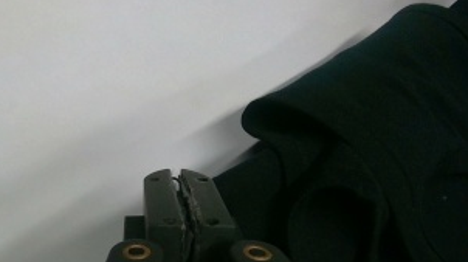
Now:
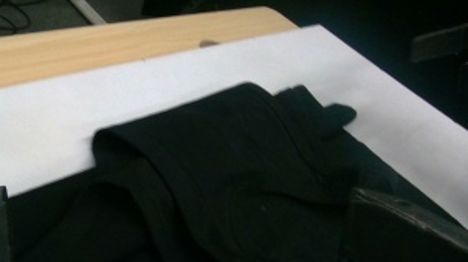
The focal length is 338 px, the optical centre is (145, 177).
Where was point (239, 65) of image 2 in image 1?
out of view
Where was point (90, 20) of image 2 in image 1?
out of view
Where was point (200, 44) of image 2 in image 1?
out of view
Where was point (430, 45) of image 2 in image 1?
out of view
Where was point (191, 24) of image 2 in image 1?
out of view
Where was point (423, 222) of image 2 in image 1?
on the gripper
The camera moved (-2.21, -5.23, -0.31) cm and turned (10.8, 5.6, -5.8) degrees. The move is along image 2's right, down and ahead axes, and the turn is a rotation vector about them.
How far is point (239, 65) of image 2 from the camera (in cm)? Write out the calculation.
Same point in image 1: out of view, so can't triangulate
Depth ~ 40.5 cm
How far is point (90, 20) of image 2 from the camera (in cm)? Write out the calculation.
Same point in image 1: out of view, so can't triangulate
Depth ~ 164.5 cm
